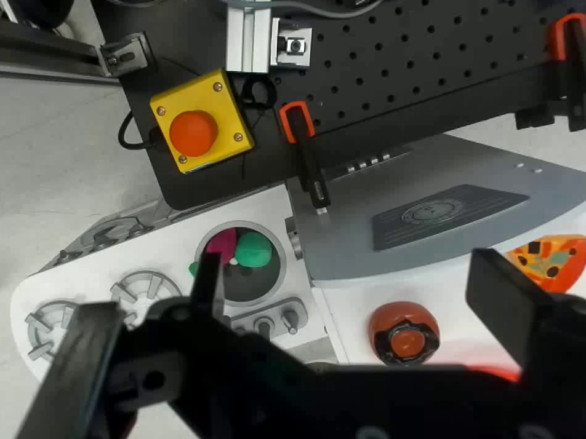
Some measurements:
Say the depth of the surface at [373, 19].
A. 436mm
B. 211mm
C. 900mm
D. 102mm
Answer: A.
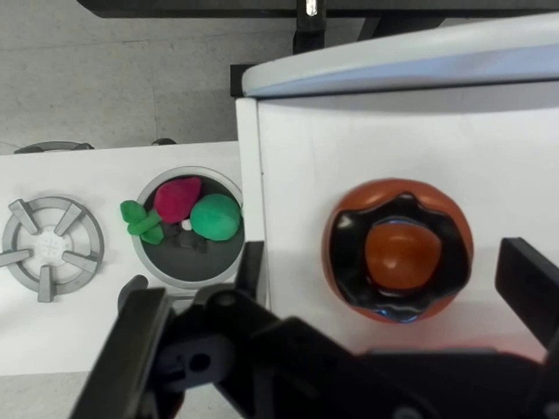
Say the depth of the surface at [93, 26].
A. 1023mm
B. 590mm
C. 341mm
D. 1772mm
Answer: A.
